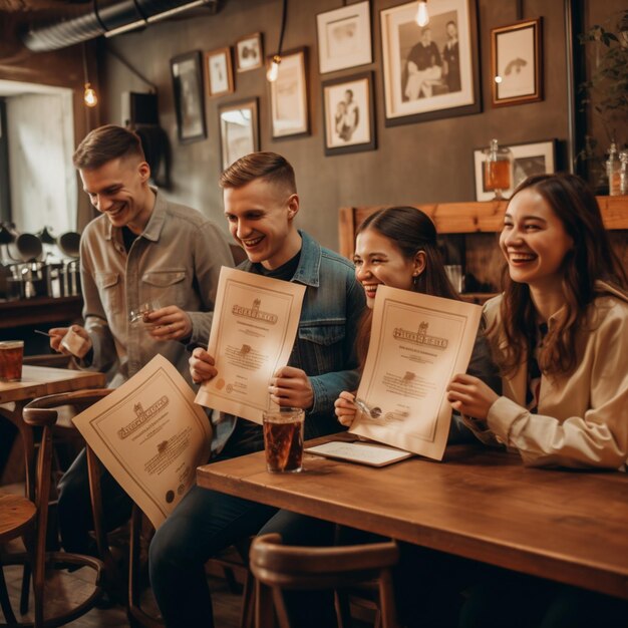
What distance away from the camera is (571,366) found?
1.75 metres

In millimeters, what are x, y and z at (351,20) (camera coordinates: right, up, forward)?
(215, 1677, 4770)

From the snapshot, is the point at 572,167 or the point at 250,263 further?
the point at 572,167

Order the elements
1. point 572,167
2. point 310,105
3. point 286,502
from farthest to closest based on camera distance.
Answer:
point 310,105, point 572,167, point 286,502

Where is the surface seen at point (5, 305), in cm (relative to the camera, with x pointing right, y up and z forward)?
(-190, 5, 513)

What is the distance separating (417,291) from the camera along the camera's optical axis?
212 cm

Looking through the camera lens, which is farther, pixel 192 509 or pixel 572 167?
pixel 572 167

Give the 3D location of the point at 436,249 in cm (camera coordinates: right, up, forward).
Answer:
(31, 16, 212)

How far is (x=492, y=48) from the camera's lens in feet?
13.5

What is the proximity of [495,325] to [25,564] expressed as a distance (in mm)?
1852

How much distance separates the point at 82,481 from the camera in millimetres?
2629

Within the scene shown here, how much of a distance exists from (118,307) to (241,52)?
117 inches

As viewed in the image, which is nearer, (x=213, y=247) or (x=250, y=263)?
(x=250, y=263)

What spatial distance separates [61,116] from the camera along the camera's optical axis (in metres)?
6.34

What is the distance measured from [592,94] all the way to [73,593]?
3.04 meters

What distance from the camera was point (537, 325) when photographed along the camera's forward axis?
1.88 meters

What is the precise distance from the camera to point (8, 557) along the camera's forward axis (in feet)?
9.25

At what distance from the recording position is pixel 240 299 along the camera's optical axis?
2.06m

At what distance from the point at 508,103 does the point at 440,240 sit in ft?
2.45

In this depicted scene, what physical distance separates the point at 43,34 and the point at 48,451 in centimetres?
416

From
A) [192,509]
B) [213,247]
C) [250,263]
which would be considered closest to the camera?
[192,509]

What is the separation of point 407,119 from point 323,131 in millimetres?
660

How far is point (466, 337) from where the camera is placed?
1.74 metres
